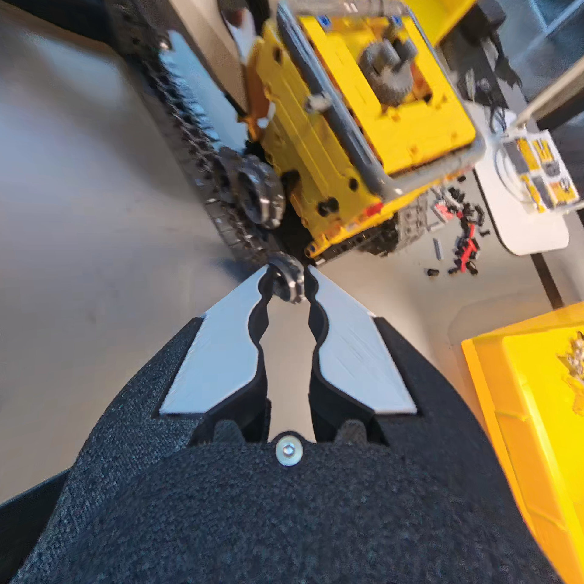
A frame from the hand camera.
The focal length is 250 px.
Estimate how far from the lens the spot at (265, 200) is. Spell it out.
thirteen centimetres
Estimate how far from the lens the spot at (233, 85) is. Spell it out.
thirteen centimetres
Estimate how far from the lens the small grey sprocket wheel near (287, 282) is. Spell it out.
fifteen centimetres
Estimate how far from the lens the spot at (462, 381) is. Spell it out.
twenty-four centimetres
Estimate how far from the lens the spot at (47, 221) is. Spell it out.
fifteen centimetres
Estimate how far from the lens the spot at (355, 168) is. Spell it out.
ten centimetres
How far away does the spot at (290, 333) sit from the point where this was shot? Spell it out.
nineteen centimetres
